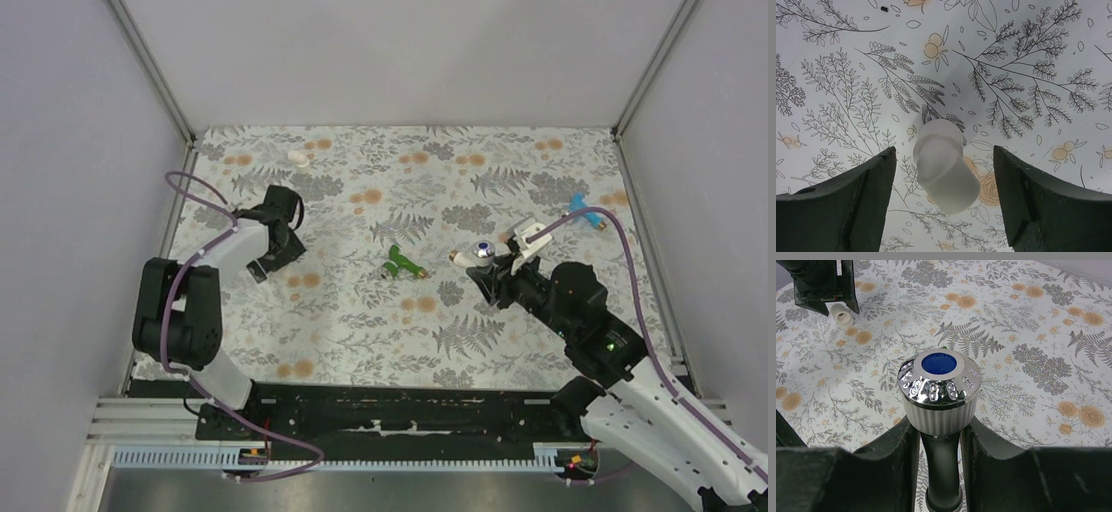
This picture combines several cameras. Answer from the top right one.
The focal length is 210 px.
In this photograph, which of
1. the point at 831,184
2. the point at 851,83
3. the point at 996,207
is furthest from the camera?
the point at 996,207

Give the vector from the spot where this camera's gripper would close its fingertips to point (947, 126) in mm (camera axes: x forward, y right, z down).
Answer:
(11, 2, -20)

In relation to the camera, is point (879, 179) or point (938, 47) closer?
point (879, 179)

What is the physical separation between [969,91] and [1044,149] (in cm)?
8.3

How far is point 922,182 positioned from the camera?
12.7 cm

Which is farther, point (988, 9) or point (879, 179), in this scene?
point (988, 9)

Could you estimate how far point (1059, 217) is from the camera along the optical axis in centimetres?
6.3

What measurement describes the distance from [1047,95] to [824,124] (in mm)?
185

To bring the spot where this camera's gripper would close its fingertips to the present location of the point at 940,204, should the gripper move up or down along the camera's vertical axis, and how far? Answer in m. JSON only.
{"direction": "down", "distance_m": 0.030}

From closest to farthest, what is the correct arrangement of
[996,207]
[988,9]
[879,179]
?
[879,179]
[988,9]
[996,207]

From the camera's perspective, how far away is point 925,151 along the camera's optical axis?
0.133m

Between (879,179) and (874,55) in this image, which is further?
(874,55)

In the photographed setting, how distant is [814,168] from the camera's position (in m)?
0.193

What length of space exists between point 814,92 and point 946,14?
0.120m

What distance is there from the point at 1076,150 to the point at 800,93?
23.7 cm

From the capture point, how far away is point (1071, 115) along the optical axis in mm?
165

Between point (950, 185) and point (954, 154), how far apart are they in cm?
2.0

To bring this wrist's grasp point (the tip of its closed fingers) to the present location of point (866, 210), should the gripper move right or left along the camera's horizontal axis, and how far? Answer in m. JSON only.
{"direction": "left", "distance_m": 0.036}

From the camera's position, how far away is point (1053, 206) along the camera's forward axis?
0.066 meters

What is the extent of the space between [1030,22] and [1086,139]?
0.107m

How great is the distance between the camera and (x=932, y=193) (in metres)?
0.128

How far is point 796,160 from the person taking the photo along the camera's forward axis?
0.623 ft

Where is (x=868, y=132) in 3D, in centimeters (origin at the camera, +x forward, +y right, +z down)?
(17.7, -6.8, 0.5)

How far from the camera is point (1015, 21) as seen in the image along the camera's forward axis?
142 millimetres

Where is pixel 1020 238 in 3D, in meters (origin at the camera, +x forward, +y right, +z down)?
(0.095, 0.034, 0.052)

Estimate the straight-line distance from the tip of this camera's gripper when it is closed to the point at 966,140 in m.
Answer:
0.033

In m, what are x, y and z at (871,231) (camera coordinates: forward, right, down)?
(0.102, -0.038, 0.053)
